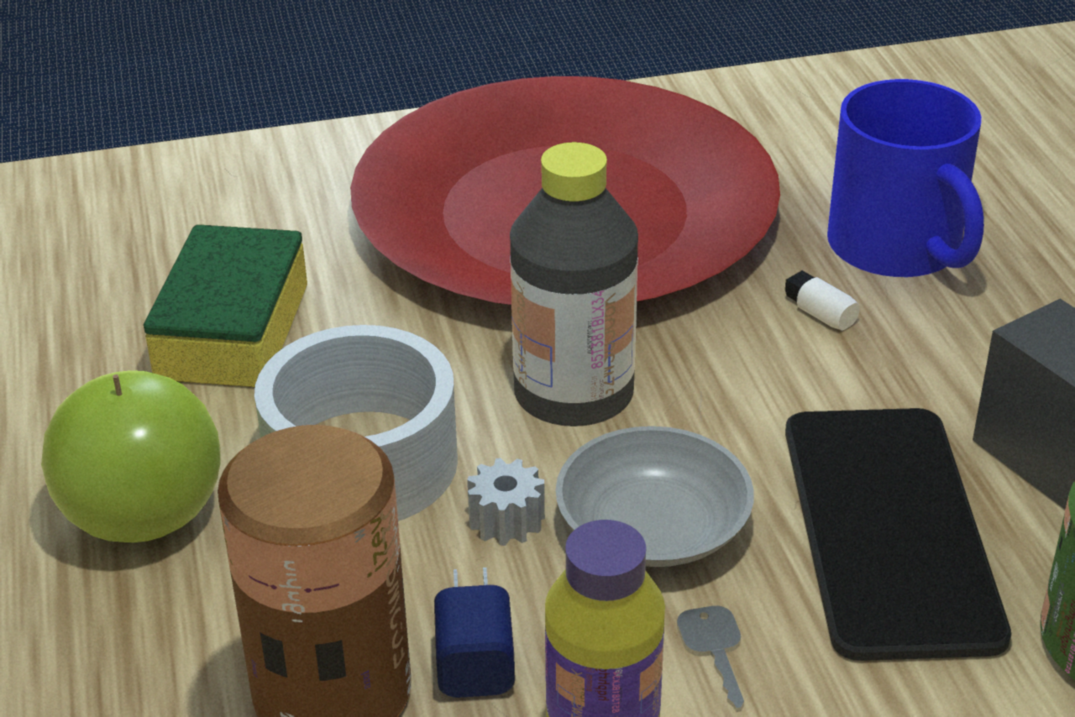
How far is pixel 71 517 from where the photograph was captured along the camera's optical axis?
0.780m

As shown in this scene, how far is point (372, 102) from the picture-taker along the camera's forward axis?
249.2cm

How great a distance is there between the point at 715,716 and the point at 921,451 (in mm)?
189

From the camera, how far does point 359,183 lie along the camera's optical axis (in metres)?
1.004

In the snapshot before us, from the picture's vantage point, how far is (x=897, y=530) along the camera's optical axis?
0.795 meters

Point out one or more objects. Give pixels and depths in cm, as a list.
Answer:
- gear [506,501]: 79.3 cm
- sponge [226,305]: 89.0 cm

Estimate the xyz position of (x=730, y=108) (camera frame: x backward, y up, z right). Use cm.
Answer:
(-110.9, 15.7, 12.1)

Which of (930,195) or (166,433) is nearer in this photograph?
(166,433)

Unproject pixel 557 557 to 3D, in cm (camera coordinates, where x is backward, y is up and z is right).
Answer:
(-79.6, -9.0, 0.9)

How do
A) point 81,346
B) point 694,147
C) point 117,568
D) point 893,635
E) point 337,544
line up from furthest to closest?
1. point 694,147
2. point 81,346
3. point 117,568
4. point 893,635
5. point 337,544

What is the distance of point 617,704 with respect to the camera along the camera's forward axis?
26.62 inches

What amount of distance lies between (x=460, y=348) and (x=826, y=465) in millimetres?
205

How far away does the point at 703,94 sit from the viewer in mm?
1124

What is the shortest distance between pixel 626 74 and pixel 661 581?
1.839 metres

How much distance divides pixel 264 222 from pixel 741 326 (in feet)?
0.934

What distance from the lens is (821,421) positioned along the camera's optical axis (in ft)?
2.808

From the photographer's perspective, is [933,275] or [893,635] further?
[933,275]

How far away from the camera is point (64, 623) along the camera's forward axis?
30.22 inches
